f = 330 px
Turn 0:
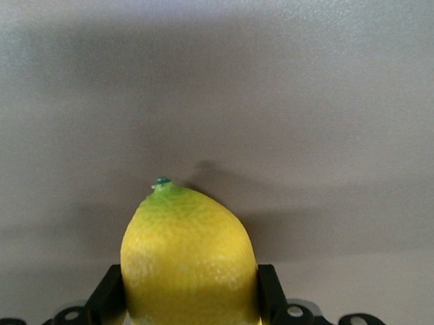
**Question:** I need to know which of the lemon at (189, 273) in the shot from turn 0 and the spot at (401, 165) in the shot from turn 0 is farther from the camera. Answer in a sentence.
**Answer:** Out of the lemon at (189, 273) in the shot from turn 0 and the spot at (401, 165) in the shot from turn 0, the one further from the camera is the spot at (401, 165) in the shot from turn 0.

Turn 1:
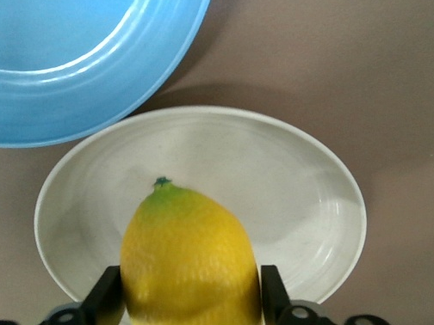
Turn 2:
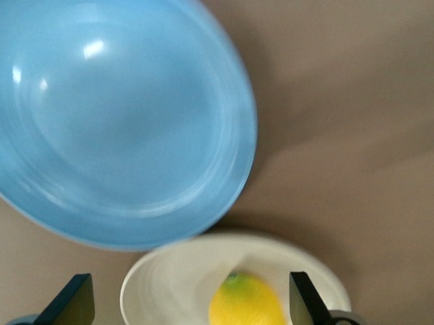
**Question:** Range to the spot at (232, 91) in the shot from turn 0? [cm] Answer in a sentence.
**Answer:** Measured from the camera, the spot at (232, 91) in the shot from turn 0 is 15.2 cm away.

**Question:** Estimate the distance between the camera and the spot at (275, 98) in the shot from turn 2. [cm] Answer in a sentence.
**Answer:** The spot at (275, 98) in the shot from turn 2 lies at roughly 22.1 cm from the camera.

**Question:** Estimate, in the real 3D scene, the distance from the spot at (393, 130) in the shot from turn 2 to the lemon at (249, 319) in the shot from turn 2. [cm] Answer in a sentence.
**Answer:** Going straight from the spot at (393, 130) in the shot from turn 2 to the lemon at (249, 319) in the shot from turn 2 covers 18.2 cm.

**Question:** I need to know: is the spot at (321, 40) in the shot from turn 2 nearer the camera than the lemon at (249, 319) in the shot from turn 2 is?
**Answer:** Yes

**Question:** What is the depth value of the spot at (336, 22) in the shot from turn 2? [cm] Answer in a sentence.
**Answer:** The spot at (336, 22) in the shot from turn 2 sits 19.3 cm from the camera.

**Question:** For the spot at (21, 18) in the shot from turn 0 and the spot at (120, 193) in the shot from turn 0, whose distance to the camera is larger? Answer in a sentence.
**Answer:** Between the spot at (120, 193) in the shot from turn 0 and the spot at (21, 18) in the shot from turn 0, the one that lies farther from the camera is the spot at (120, 193) in the shot from turn 0.

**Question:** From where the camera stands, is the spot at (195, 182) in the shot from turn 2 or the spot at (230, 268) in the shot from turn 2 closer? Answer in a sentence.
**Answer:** Looking at the spot at (195, 182) in the shot from turn 2 and the spot at (230, 268) in the shot from turn 2, the camera sits closer to the spot at (195, 182) in the shot from turn 2.

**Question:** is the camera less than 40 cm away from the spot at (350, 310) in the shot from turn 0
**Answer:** Yes

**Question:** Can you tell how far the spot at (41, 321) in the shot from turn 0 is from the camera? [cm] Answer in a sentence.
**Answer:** The distance between the camera and the spot at (41, 321) in the shot from turn 0 comes out to 22.0 cm.

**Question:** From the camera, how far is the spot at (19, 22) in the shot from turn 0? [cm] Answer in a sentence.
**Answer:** The image puts the spot at (19, 22) in the shot from turn 0 at a depth of 14.5 cm.

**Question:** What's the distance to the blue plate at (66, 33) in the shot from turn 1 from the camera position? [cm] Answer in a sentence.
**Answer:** Relative to the camera, the blue plate at (66, 33) in the shot from turn 1 sits at a depth of 14.9 cm.

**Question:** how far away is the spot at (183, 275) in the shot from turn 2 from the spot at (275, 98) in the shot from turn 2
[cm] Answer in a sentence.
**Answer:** The 3D distance between the spot at (275, 98) in the shot from turn 2 and the spot at (183, 275) in the shot from turn 2 comes to 17.8 cm.

